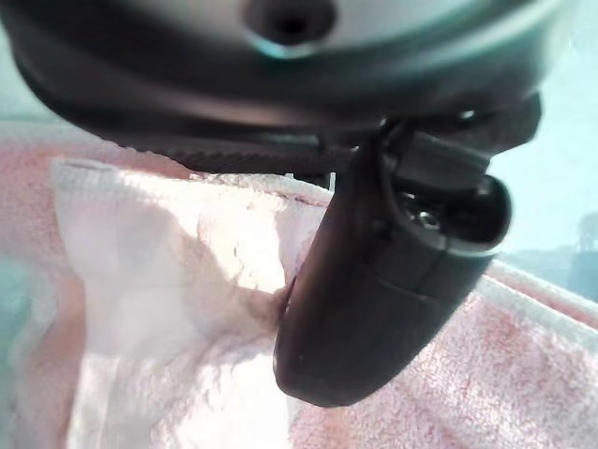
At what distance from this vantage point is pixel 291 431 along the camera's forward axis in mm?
104

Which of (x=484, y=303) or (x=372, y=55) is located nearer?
(x=372, y=55)

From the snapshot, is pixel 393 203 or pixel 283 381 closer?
pixel 393 203

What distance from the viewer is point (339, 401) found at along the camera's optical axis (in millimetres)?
76

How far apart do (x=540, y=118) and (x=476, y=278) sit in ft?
0.096

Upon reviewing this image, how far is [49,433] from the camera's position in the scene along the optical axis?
4.78 inches

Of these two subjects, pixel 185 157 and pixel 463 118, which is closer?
pixel 463 118

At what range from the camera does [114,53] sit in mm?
44

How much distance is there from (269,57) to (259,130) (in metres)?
0.012

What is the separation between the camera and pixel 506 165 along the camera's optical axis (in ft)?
0.500

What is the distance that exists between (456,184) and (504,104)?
0.014 meters

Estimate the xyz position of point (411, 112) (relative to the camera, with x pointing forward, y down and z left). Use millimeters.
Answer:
(47, -18, -19)

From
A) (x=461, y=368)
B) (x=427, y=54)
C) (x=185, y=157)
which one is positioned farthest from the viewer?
(x=461, y=368)

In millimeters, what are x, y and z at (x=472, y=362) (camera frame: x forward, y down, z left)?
(94, 47, -59)

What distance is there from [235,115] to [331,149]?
19 mm

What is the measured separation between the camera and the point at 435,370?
0.322 ft

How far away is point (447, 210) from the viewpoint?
5.2cm

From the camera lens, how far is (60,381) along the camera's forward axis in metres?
0.126

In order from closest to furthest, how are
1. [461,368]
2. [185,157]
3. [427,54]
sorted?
1. [427,54]
2. [185,157]
3. [461,368]

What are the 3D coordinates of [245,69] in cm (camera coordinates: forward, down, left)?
(4.3, -2.3, 0.8)

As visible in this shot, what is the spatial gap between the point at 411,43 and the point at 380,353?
58 millimetres

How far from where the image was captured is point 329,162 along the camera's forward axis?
2.51 inches

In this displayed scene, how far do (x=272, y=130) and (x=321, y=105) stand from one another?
0.010 metres
